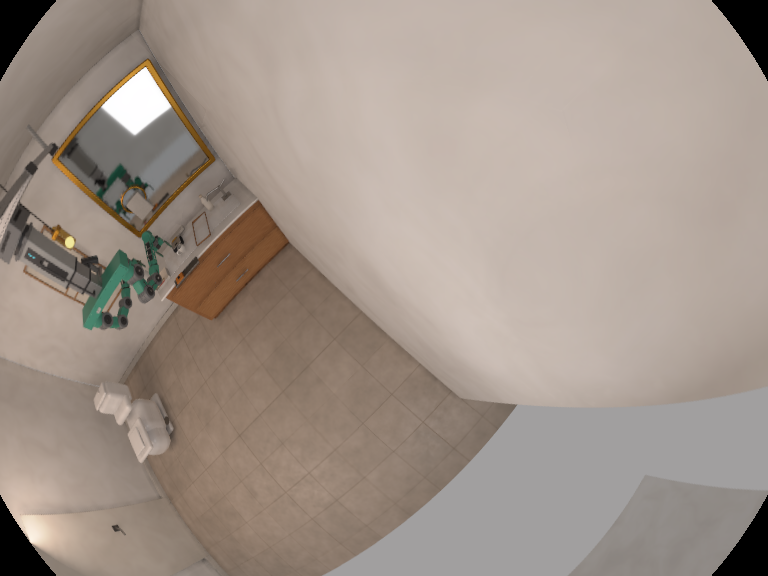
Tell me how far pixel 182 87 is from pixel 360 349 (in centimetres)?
253.2

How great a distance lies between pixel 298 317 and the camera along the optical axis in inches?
97.33

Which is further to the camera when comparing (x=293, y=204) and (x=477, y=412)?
(x=477, y=412)

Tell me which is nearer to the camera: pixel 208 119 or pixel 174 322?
pixel 208 119

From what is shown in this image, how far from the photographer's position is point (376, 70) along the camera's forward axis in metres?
0.23

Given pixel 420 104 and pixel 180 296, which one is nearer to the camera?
pixel 420 104

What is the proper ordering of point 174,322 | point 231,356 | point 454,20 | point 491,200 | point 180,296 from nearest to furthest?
point 454,20, point 491,200, point 180,296, point 231,356, point 174,322

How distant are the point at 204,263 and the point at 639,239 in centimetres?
262.9

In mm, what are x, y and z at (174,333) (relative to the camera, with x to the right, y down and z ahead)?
(-2660, 578, 2563)

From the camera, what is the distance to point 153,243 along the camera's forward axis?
58.20 inches

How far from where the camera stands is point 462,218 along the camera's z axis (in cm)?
35.1

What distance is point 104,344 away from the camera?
6.227 ft

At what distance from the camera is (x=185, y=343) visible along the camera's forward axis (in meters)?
2.49

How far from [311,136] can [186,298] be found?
236.9cm

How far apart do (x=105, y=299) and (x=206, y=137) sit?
5.620 feet

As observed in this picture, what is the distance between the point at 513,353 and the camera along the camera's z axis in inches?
21.86

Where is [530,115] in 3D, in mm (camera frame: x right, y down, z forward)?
(122, -144, 162)

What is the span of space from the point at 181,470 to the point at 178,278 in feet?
7.54

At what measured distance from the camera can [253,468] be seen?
75.42 inches

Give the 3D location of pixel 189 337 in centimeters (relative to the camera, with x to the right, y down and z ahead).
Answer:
(-233.6, 59.5, 251.9)

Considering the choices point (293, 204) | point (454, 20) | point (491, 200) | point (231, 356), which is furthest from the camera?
point (231, 356)

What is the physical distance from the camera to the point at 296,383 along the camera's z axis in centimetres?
222.4

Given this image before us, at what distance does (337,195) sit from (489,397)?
111.4 cm
